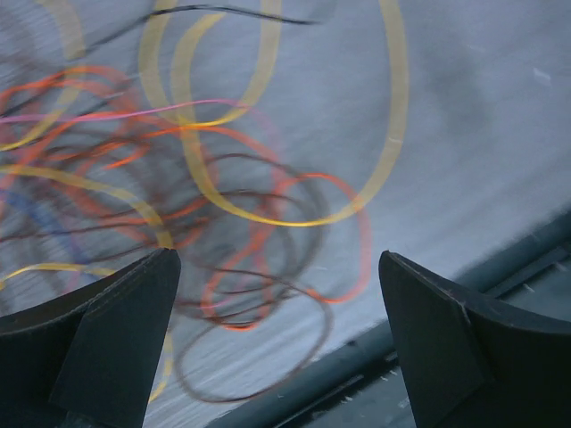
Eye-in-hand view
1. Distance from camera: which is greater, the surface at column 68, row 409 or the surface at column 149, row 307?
the surface at column 149, row 307
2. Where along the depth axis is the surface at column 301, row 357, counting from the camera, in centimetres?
23.7 cm
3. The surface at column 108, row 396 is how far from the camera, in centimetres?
8.8 cm
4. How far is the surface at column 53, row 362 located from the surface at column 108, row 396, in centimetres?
2.8 cm
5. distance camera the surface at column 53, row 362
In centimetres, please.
6.7 cm
